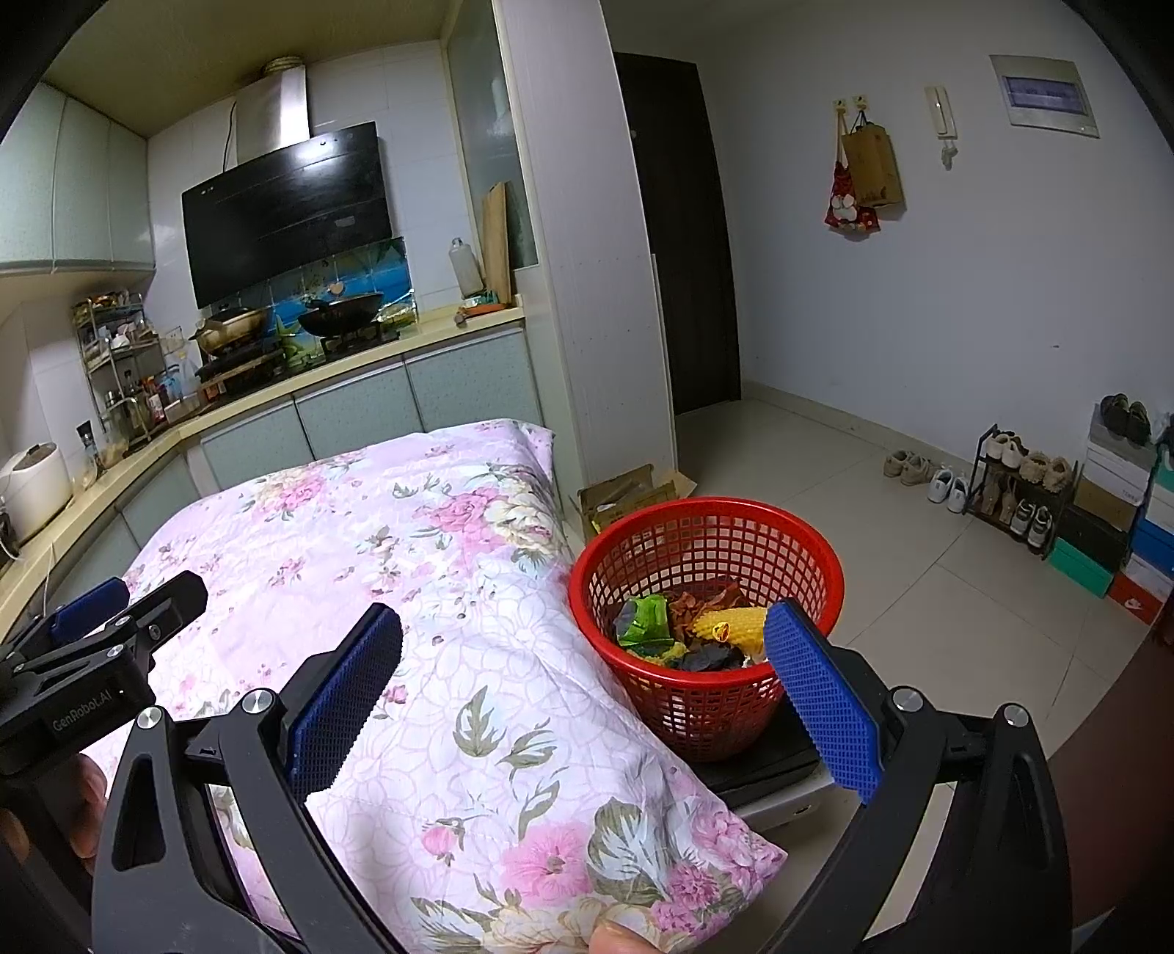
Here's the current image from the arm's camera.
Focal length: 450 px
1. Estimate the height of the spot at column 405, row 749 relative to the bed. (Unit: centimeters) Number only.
0.0
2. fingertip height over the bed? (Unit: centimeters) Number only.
11.4
